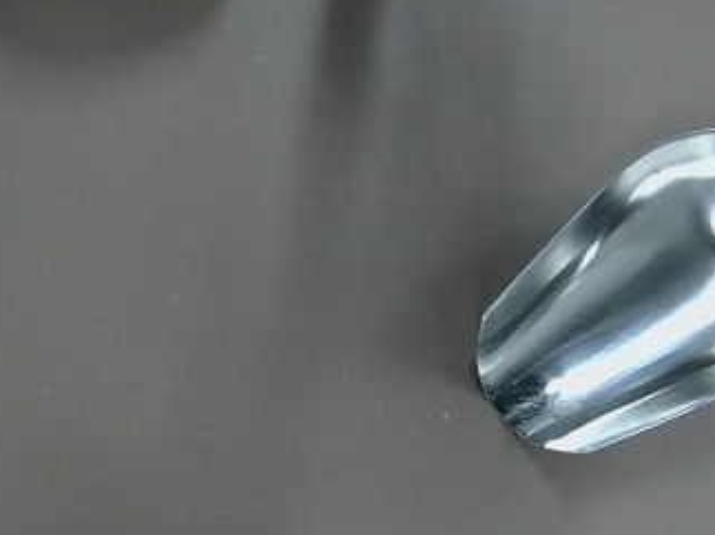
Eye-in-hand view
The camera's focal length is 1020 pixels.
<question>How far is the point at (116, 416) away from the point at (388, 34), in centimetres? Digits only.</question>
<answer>20.4</answer>
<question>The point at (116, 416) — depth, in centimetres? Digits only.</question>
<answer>41.0</answer>
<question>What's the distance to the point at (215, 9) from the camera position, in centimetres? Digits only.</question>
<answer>46.4</answer>
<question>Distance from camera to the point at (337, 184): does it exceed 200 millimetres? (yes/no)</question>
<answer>Yes</answer>
